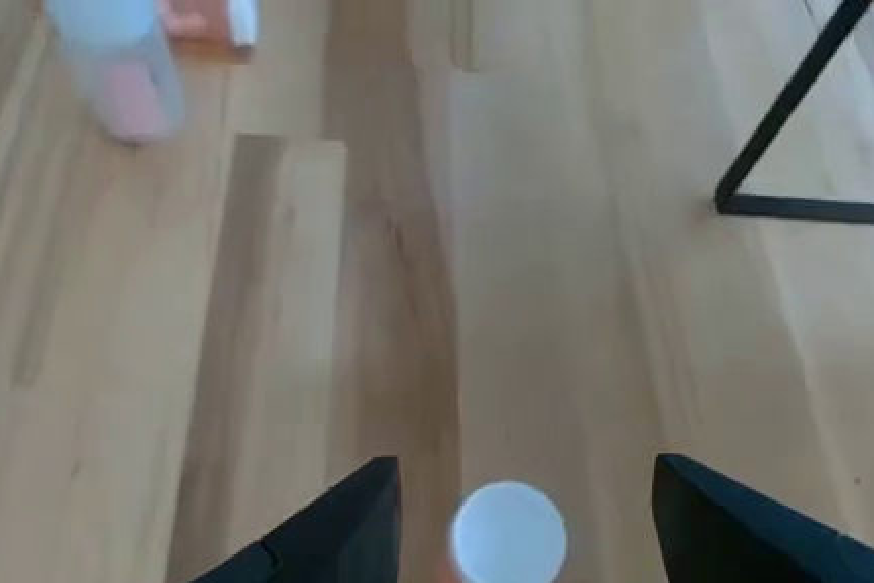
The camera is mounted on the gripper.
The vertical direction in the picture that takes the white cap at (510,531) to the white-capped bottle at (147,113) is up.
Along the camera's depth axis, the white cap at (510,531) relative to the white-capped bottle is closer.
If the white cap at (510,531) were picked up and set down at the white-capped bottle, it would have traveled across the image to the left.
